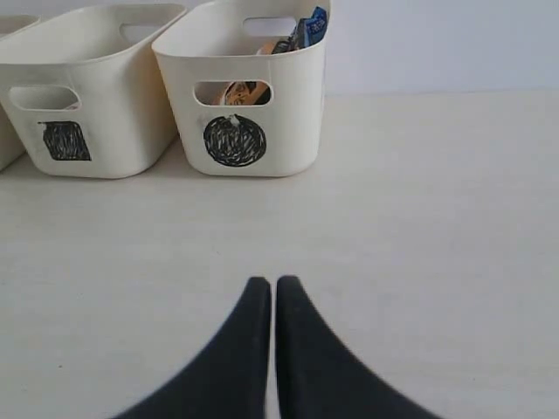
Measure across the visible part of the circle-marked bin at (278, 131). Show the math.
Physical size: about 16.2 cm
Edges: (167, 88), (323, 88)
Size in pixels = 323 - 167 = 156 px
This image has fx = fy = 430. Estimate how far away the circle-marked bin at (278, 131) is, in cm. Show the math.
Depth = focal length * physical size / size in pixels = 430 * 16.2 / 156 = 44.7 cm
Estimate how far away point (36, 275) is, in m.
0.39
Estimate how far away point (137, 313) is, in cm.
34.3
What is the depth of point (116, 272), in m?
0.38
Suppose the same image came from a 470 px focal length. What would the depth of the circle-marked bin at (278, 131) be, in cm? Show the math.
Depth = focal length * physical size / size in pixels = 470 * 16.2 / 156 = 48.8 cm
